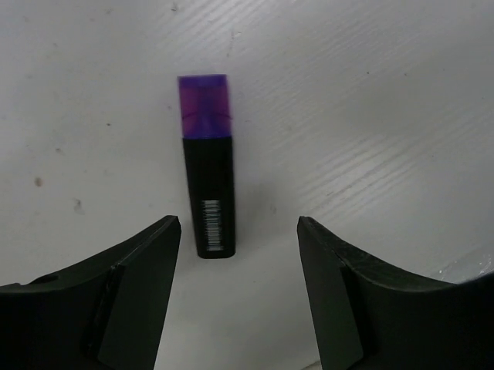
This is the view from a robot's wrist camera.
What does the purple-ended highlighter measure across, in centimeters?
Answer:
2.6 centimetres
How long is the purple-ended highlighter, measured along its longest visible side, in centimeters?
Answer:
10.4 centimetres
